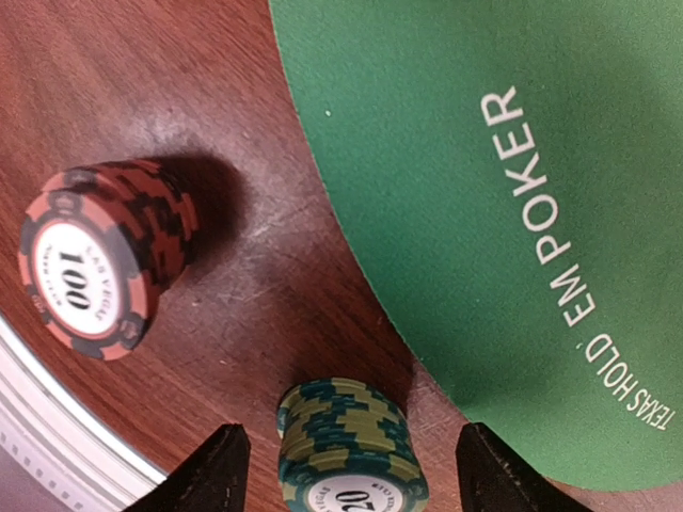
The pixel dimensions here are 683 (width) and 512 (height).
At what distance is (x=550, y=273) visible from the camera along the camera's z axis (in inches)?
3.50

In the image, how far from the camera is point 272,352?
10.3 cm

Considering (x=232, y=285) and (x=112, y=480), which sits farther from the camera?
(x=112, y=480)

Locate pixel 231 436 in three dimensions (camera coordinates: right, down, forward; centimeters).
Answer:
(-3.0, 4.7, 8.2)

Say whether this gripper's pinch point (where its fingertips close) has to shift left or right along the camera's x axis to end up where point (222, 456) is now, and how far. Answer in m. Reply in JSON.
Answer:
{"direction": "left", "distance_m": 0.031}

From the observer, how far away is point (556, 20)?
0.225 ft

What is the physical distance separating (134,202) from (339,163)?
4.7 centimetres

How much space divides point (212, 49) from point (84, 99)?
1.78 inches

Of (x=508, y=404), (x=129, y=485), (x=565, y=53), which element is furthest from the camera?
(x=129, y=485)

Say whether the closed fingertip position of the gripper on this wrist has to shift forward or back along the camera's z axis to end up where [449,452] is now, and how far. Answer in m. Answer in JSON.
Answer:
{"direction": "forward", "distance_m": 0.021}

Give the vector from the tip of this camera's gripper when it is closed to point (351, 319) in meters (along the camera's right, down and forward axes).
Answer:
(0.000, -0.036, 0.006)

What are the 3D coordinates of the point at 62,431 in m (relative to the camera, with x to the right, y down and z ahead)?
(-0.142, 0.089, 0.127)

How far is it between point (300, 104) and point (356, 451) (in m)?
0.08

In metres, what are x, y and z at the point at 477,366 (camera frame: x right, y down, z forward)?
(0.038, 0.033, 0.099)

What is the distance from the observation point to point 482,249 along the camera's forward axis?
88mm

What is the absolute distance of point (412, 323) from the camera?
0.312 feet

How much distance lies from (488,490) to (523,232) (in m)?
0.07

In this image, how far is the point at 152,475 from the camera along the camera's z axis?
0.13m

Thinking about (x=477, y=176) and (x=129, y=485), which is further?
(x=129, y=485)

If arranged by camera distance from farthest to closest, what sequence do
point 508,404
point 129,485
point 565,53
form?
point 129,485, point 508,404, point 565,53

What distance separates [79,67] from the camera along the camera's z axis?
0.08 meters

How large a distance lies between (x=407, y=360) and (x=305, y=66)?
0.273 feet

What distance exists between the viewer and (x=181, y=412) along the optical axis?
11.4 cm

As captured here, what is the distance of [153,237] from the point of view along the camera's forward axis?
0.07 meters

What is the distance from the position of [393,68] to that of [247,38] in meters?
0.04

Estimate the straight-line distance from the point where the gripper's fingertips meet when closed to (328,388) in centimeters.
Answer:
1.9

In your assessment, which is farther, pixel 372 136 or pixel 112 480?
pixel 112 480
